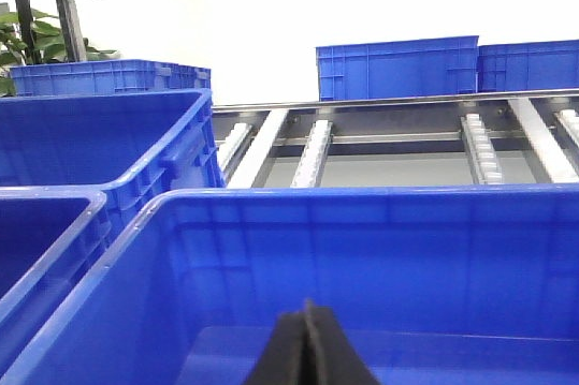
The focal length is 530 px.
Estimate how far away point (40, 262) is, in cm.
41.1
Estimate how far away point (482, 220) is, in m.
0.449
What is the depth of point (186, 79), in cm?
191.0
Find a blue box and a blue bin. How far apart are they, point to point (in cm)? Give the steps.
Blue box: at (425, 67), depth ≈ 142.9 cm
Blue bin: at (486, 300), depth ≈ 48.9 cm
Gap in the image plane ≈ 49.3 cm
Depth gap = 142.9 - 48.9 = 94.0 cm
Distance = sqrt(gap in the image plane^2 + depth gap^2) = sqrt(49.3^2 + 94.0^2) = 106.1 cm
